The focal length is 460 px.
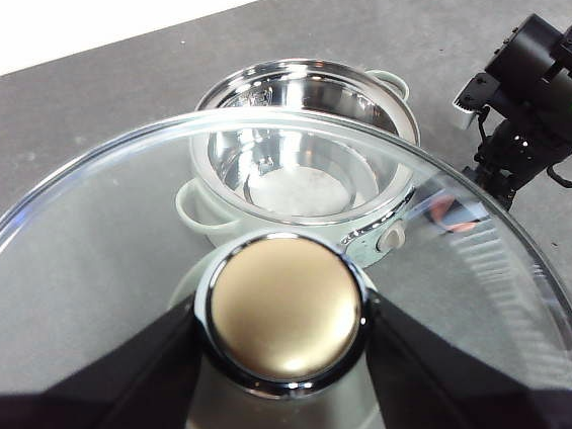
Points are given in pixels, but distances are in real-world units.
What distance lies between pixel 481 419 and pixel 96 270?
50.4cm

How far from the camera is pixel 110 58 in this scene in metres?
0.754

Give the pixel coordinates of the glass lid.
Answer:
[92, 242]

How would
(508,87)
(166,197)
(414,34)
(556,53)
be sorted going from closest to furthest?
1. (556,53)
2. (508,87)
3. (166,197)
4. (414,34)

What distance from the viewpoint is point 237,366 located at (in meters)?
0.098

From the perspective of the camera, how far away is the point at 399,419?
0.327 feet

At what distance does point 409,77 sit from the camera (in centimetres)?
73.7

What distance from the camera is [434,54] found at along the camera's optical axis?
2.533 feet

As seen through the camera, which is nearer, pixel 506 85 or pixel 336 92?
pixel 506 85

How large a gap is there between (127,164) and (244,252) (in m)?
0.099

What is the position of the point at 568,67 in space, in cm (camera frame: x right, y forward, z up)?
(22.3, 36.5, 11.6)

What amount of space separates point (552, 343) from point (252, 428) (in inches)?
4.75

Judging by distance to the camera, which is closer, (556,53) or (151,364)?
(151,364)

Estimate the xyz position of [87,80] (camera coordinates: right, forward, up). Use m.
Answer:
(-0.310, 0.718, 0.210)

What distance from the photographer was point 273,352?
0.100m

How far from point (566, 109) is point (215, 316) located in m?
0.385

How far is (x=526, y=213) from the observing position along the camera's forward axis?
583mm

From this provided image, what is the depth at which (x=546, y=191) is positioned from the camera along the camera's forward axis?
605 mm
